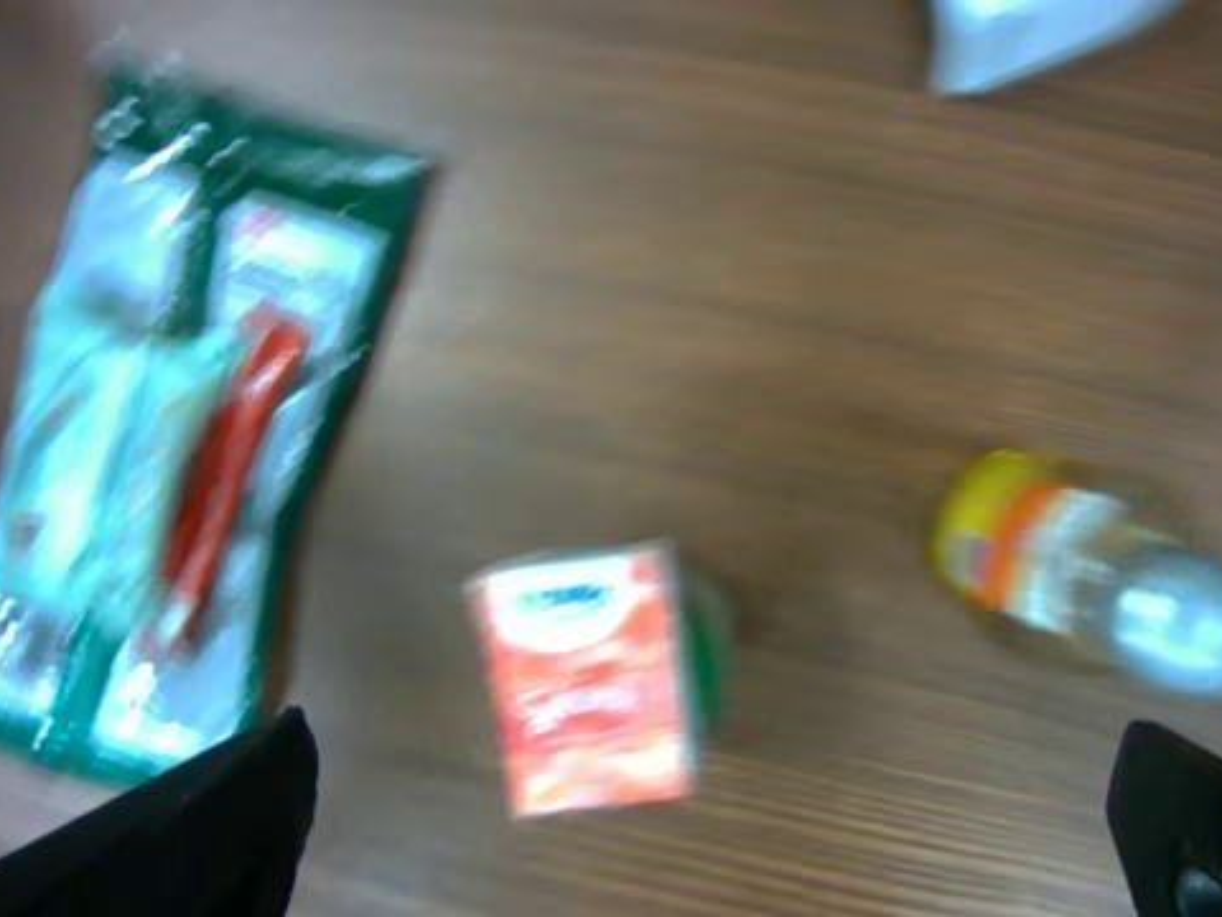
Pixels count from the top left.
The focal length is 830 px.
Question: Between the bottle at column 1085, row 576 and the green-edged plastic packet at column 243, row 207, which is at greater depth?
Answer: The green-edged plastic packet.

Question: How long is the green-edged plastic packet at column 243, row 207 please? A rough figure will do.
Answer: 11 inches.

